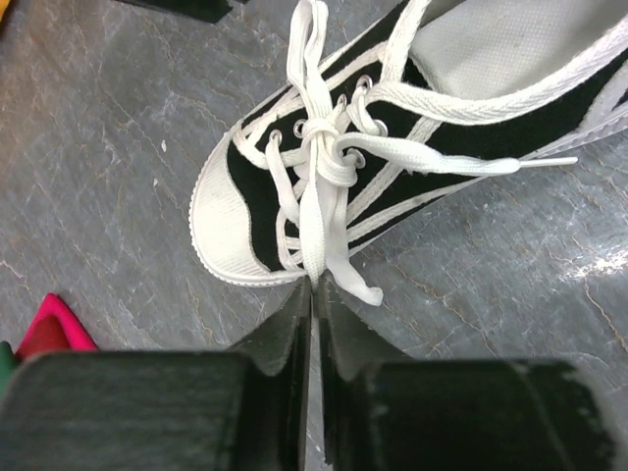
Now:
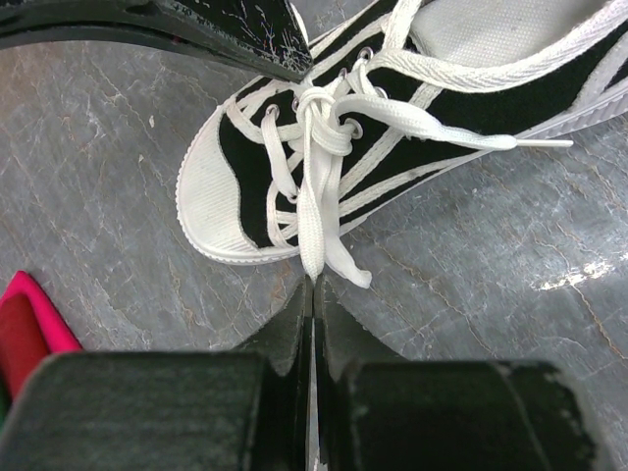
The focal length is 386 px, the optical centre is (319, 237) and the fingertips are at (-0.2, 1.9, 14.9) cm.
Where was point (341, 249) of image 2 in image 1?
[350, 271]
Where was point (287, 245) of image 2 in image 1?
[298, 269]
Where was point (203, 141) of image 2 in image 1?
[212, 168]
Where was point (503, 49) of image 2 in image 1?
[507, 67]
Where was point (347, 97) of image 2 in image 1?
[346, 136]
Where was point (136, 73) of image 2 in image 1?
[147, 99]
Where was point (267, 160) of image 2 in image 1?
[273, 186]
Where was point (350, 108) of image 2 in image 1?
[351, 144]
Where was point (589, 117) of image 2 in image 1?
[600, 132]
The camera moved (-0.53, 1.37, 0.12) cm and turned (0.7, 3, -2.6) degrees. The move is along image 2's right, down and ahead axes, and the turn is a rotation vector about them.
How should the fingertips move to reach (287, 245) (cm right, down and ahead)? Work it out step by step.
Match in image 1: (298, 269)
Lens distortion: small
Corrected for the turn = (298, 269) rotated by (-0.7, -3, 2.6) degrees = (276, 272)
Shift in y = 272 - 245 = 27 px
Pixels from centre = 272 - 237 = 35 px
Depth = (focal length · move down - pixels from centre · move ahead) / shift = (386 · 1.37 - 35 · 0.12) / 27 = (528.82 - 4.2) / 27 = 524.62 / 27 = 19.4 cm
Right of the camera = (x - centre x) · depth / focal length = (287 - 319) · 19.4 / 386 = -1.6 cm
Down from the camera = (y - centre y) · depth / focal length = (245 - 237) · 19.4 / 386 = 0.4 cm
From the fingertips = (right, down, depth) - fingertips = (-1.6, 0.4, 19.4) - (-0.2, 1.9, 14.9) = (-1.4, -1.5, 4.5) cm
Would closing now pinch that exact spot? no
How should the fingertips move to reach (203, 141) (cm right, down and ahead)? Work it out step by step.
Match in image 1: (212, 168)
Lens distortion: small
Corrected for the turn = (212, 168) rotated by (-0.7, -3, 2.6) degrees = (193, 166)
Shift in y = 166 - 141 = 25 px
Pixels from centre = 166 - 237 = -71 px
Depth = (focal length · move down - pixels from centre · move ahead) / shift = (386 · 1.37 - (-71) · 0.12) / 25 = (528.82 - (-8.52)) / 25 = 537.34 / 25 = 21.5 cm
Right of the camera = (x - centre x) · depth / focal length = (203 - 319) · 21.5 / 386 = -6.5 cm
Down from the camera = (y - centre y) · depth / focal length = (141 - 237) · 21.5 / 386 = -5.3 cm
From the fingertips = (right, down, depth) - fingertips = (-6.5, -5.3, 21.5) - (-0.2, 1.9, 14.9) = (-6.3, -7.2, 6.6) cm
Would closing now pinch that exact spot? no
